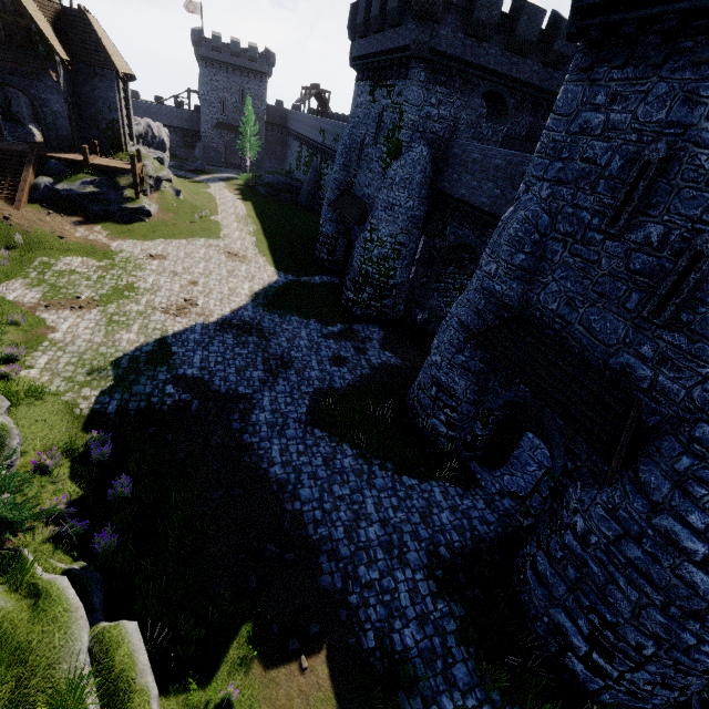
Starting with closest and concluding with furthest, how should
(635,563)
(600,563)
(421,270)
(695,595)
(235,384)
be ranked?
(695,595) → (635,563) → (600,563) → (235,384) → (421,270)

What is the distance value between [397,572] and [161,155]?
132 feet

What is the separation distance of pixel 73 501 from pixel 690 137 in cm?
1760

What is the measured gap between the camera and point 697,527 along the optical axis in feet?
23.0

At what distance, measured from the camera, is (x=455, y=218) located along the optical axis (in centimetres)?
2025

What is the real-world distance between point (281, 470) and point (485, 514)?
7467 millimetres

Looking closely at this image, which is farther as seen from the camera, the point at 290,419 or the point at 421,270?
the point at 421,270

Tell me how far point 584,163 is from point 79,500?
670 inches

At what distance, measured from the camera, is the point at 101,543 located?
28.6 ft

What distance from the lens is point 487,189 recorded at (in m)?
17.2

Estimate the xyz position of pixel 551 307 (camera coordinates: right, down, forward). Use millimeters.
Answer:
(6067, -1453, 10938)

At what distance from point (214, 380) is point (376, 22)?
853 inches

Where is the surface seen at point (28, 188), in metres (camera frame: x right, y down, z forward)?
(-21.63, -10.98, 23.50)

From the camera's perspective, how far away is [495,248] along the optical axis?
1230 cm

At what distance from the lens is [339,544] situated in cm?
1073

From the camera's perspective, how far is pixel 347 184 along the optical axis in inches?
1067

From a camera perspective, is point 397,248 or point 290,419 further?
point 397,248

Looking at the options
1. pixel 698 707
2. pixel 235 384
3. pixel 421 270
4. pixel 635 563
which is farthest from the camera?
pixel 421 270

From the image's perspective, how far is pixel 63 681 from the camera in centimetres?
531

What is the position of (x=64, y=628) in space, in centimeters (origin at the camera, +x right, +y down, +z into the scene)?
(-477, 451, 584)

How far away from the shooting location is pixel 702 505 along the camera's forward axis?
7035mm

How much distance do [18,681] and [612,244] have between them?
14683 mm

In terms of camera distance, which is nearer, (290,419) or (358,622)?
(358,622)
